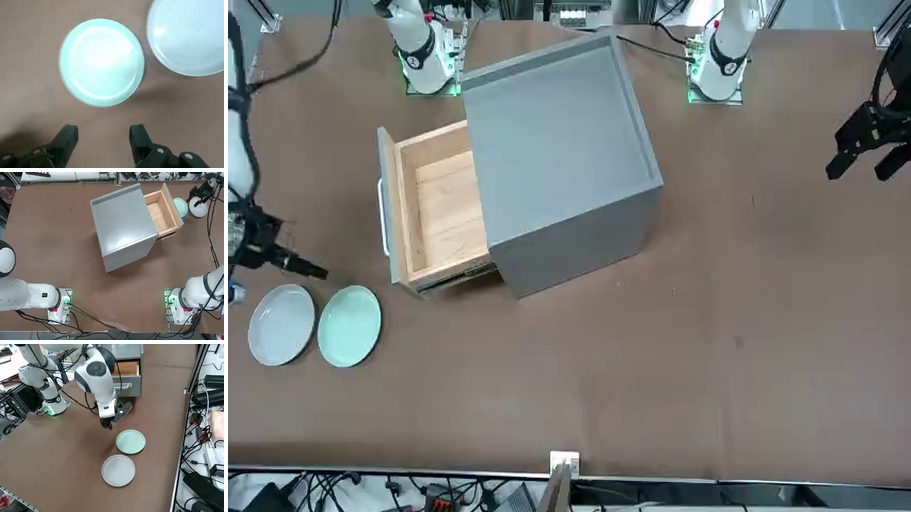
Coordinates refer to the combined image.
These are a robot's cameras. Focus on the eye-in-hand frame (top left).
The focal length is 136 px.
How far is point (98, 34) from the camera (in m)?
0.290
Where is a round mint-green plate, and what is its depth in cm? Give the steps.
Location: (101, 63)
Endpoints: (101, 19), (101, 106)
Size in the image = 106 − 19 = 87 px
Physical size ≈ 18.8 cm
Distance from the camera = focal length × physical size / size in the image = 136 × 18.8 / 87 = 29.4 cm
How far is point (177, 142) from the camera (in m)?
0.306
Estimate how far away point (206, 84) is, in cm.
27.0
